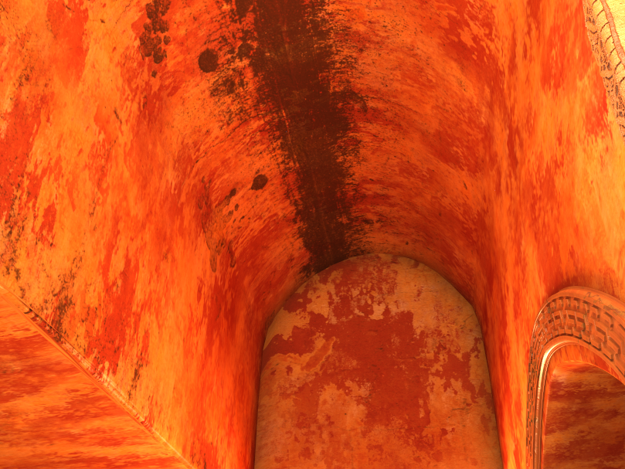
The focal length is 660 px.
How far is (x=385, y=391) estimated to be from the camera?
5.78m

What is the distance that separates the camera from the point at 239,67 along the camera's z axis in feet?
15.0

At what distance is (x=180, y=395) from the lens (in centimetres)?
408

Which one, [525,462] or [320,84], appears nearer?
[525,462]

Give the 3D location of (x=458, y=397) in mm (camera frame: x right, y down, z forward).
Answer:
(1290, 1435, 5611)

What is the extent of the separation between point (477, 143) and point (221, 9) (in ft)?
6.00

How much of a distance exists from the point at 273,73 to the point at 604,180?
3.12 metres

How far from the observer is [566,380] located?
10.1ft

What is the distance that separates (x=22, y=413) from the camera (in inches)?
134

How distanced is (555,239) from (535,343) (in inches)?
26.8

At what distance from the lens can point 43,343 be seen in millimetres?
2859

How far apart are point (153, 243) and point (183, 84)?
1.03m

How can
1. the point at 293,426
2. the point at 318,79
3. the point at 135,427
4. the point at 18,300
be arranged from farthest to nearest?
the point at 293,426 > the point at 318,79 > the point at 135,427 > the point at 18,300

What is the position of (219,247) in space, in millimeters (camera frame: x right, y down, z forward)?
(-657, 102, 5113)

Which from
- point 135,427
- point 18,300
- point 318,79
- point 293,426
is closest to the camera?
point 18,300

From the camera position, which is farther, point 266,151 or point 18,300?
point 266,151

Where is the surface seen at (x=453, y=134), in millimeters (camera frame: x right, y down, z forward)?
(1008, -730, 4734)

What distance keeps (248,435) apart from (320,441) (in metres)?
0.60

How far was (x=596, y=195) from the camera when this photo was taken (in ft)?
6.99

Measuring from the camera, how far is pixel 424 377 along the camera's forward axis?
5.79 meters

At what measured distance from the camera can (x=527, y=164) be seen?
10.8 ft

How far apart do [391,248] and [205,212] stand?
7.56ft

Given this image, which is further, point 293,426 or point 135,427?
point 293,426
